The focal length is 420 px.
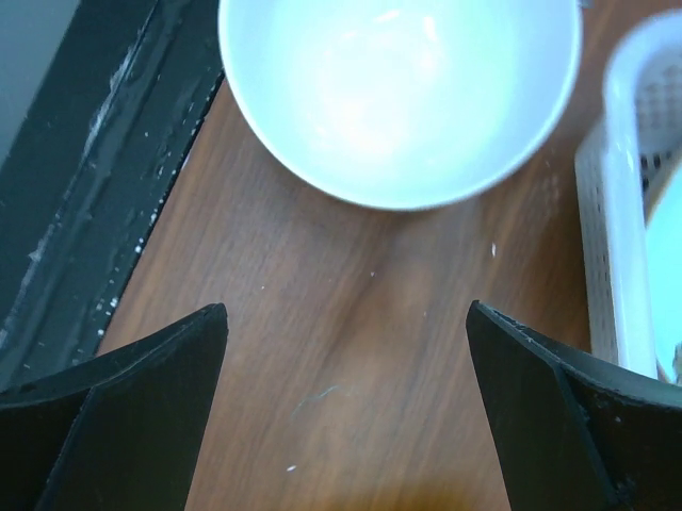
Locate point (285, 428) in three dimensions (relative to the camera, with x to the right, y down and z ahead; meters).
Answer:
(-0.046, 0.118, 0.296)

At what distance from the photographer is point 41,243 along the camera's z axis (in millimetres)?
289

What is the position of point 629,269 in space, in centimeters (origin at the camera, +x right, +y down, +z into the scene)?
(13.2, 0.4, 19.5)

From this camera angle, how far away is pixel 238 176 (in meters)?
0.29

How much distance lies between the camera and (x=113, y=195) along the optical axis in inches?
11.50

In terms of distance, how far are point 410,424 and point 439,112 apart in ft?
0.70

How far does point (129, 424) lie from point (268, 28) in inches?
8.93

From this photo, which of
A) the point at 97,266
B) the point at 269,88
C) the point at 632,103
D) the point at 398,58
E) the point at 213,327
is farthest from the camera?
the point at 97,266

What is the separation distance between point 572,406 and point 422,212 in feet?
0.74

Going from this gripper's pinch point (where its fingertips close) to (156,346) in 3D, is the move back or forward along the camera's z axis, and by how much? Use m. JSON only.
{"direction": "back", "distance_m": 0.049}

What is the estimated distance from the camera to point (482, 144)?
23.6cm

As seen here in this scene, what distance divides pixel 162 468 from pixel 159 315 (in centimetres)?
21.5

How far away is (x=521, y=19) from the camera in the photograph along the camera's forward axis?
8.96 inches

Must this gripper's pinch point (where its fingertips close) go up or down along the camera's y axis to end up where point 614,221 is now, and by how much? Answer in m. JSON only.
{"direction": "up", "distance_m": 0.037}

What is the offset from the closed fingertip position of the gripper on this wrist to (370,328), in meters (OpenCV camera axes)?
(0.016, 0.029, 0.148)

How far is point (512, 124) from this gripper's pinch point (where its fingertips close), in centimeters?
15.3

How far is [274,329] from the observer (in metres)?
0.30

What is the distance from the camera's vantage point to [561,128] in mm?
298

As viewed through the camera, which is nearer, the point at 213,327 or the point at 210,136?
the point at 213,327

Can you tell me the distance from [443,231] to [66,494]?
0.860 feet

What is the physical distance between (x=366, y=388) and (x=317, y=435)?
1.92 inches

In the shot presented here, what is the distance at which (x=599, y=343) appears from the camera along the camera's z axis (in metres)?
0.28

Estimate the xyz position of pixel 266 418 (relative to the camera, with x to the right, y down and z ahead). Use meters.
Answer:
(-0.059, 0.111, 0.296)

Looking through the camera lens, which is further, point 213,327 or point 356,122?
point 356,122

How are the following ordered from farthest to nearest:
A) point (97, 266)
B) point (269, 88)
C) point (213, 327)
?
point (97, 266), point (269, 88), point (213, 327)

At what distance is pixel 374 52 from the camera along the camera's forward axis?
0.887ft

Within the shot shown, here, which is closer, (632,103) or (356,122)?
(632,103)
